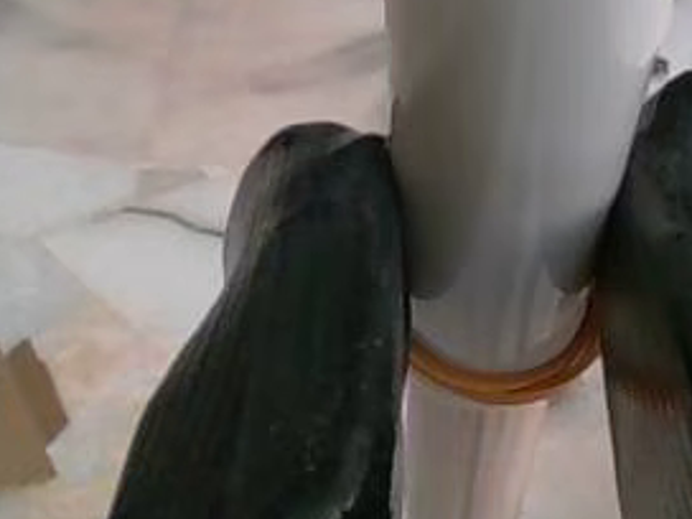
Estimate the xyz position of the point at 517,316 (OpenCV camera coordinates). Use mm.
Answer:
(16, 5, 95)

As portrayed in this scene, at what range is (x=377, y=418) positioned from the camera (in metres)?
0.066

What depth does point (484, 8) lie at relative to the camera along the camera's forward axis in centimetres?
6.7

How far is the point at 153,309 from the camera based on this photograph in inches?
36.08

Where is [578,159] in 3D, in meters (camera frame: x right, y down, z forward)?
(0.018, -0.008, 0.078)

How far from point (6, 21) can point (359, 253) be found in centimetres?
112.2

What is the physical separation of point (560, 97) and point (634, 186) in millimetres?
18

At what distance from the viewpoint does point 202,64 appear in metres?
1.070

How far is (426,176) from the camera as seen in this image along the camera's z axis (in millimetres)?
85

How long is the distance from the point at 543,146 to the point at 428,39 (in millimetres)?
12

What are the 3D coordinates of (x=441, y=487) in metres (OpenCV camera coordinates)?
(0.012, 0.027, 0.128)

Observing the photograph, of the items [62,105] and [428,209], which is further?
[62,105]

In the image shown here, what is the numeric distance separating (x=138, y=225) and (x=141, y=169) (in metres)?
0.065

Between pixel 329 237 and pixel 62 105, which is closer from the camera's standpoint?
pixel 329 237

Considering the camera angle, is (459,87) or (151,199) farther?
(151,199)

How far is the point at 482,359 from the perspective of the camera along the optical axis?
0.102 meters

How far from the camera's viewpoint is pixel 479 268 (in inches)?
3.51

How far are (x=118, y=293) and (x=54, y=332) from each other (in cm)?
6.0

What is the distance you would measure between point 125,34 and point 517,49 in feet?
3.547

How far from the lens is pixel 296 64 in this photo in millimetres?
1071

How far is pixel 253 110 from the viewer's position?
103.7 centimetres
